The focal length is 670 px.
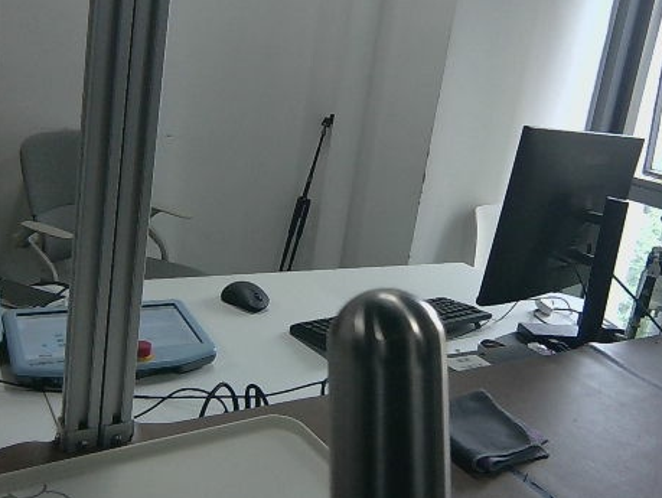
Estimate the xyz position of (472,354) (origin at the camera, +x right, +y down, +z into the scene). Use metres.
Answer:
(0.235, 0.174, 1.119)

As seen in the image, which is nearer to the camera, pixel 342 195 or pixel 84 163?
pixel 84 163

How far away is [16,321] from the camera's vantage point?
1.072 meters

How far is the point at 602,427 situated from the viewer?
86.2 cm

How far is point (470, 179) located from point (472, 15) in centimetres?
62.3

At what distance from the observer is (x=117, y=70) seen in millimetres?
554

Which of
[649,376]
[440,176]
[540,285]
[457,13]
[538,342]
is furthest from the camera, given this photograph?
[440,176]

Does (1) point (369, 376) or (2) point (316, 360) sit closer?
(1) point (369, 376)

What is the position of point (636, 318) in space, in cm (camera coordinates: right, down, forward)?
(61.7, 14.0, 135.1)

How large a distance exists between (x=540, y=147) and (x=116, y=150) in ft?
2.491

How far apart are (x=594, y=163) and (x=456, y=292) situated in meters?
0.483

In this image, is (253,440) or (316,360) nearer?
(253,440)

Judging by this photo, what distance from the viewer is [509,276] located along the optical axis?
3.860ft

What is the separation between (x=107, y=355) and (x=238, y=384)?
1.357ft

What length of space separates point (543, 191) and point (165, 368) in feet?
2.263

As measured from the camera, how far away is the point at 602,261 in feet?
4.125

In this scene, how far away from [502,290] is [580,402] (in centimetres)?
29.1

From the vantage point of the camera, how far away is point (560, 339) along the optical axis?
135.4 cm

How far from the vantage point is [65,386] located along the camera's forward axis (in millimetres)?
636

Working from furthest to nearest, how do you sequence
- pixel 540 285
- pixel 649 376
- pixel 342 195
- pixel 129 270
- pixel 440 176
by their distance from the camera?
pixel 342 195
pixel 440 176
pixel 540 285
pixel 649 376
pixel 129 270

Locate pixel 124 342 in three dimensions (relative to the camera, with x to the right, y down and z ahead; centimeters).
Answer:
(-19.5, 8.9, 64.4)

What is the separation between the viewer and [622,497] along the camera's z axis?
2.357 feet

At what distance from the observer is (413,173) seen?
2507 millimetres
